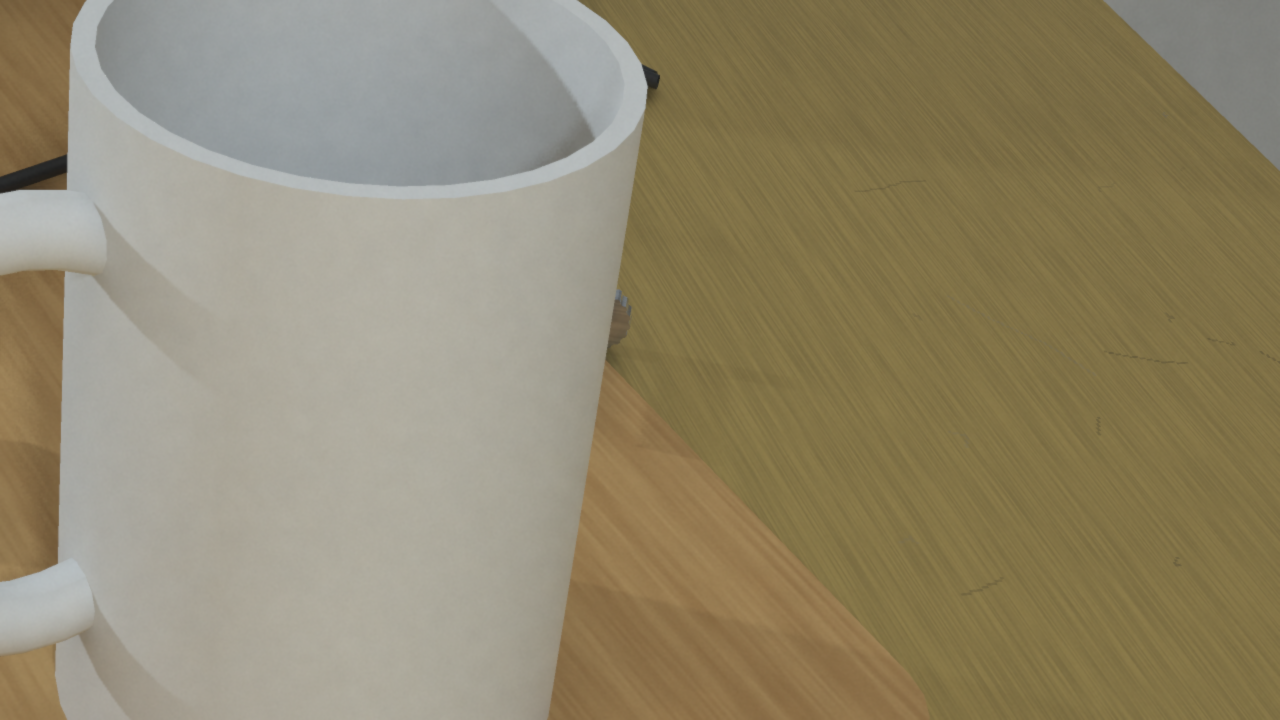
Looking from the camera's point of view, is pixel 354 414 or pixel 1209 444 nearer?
pixel 354 414

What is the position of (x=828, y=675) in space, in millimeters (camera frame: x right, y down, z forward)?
(29, 49, 398)

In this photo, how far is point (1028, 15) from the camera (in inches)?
24.53

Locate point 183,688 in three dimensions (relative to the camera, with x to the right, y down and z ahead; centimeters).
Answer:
(-6.1, 4.4, 34.1)

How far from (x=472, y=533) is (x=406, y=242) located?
47mm

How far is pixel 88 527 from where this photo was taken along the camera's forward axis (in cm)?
34.2

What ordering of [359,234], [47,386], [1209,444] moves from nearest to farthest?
[359,234] < [47,386] < [1209,444]

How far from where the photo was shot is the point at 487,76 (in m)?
0.362

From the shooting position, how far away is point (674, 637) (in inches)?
15.79

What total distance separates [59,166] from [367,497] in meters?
0.194

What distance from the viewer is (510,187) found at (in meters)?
0.304

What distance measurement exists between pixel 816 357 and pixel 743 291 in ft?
0.080

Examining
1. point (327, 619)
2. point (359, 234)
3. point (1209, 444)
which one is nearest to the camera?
point (359, 234)

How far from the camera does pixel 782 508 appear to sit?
0.435 meters

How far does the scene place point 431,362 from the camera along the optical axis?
31.3cm

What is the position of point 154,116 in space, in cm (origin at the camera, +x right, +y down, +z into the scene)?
(-6.7, -3.3, 35.2)

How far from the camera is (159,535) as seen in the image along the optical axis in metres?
0.330

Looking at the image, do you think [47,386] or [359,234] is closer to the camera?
[359,234]

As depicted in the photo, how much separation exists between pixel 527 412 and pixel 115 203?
0.058 m

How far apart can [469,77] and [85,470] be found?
7.8 centimetres

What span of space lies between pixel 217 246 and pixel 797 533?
153mm

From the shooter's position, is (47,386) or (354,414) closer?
(354,414)

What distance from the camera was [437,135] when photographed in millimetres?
370
